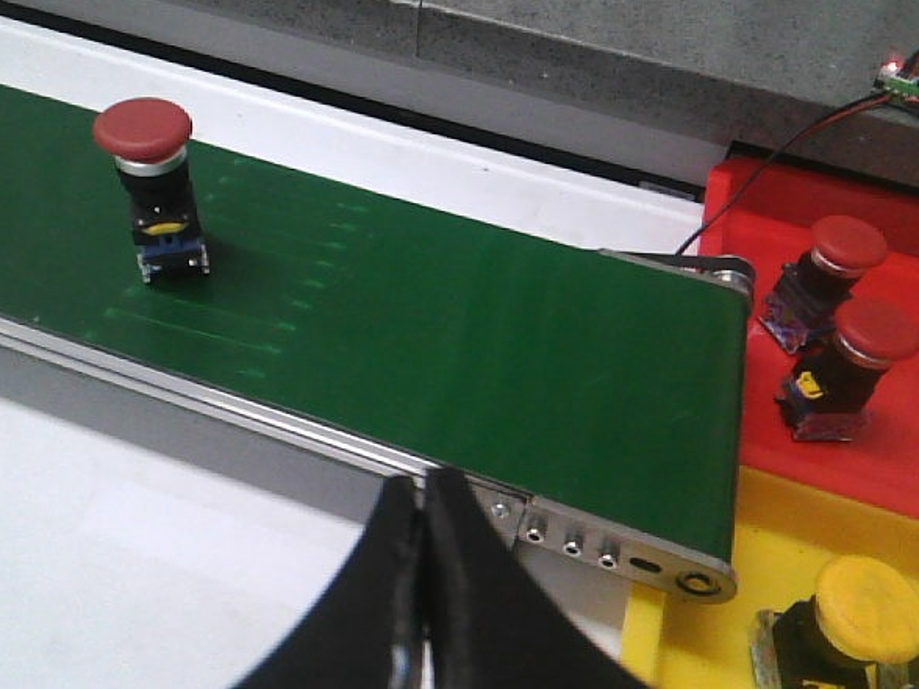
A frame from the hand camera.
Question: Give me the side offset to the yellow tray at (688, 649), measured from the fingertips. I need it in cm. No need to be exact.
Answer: Right by 11cm

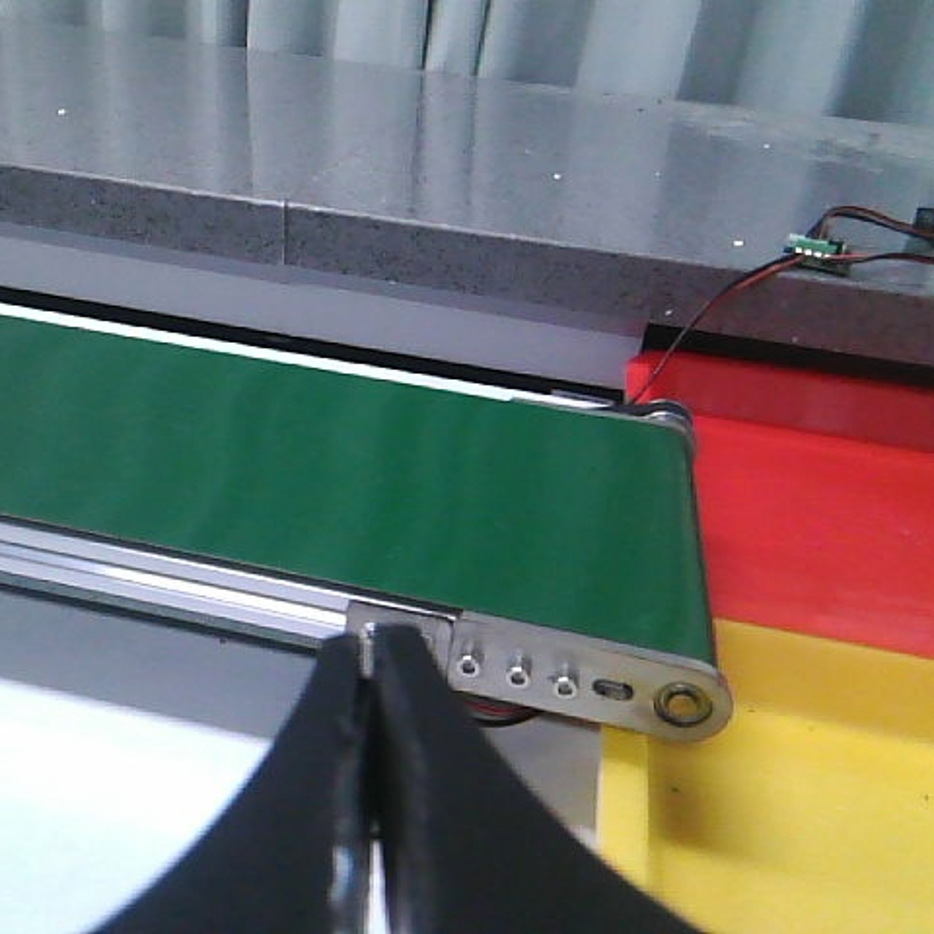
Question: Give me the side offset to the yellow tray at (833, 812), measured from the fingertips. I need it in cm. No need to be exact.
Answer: Right by 15cm

